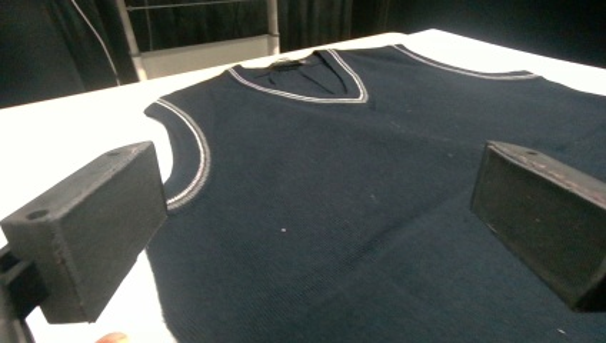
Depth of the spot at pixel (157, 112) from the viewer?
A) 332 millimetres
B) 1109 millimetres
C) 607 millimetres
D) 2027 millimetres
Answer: A) 332 millimetres
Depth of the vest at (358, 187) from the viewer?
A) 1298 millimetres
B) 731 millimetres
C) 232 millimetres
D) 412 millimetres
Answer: C) 232 millimetres
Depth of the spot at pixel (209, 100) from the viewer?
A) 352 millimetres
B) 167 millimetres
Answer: A) 352 millimetres
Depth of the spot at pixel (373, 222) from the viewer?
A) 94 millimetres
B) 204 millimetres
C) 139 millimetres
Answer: B) 204 millimetres
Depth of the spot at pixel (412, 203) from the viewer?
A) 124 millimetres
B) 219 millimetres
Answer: B) 219 millimetres
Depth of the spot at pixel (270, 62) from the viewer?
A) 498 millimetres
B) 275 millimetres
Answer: A) 498 millimetres
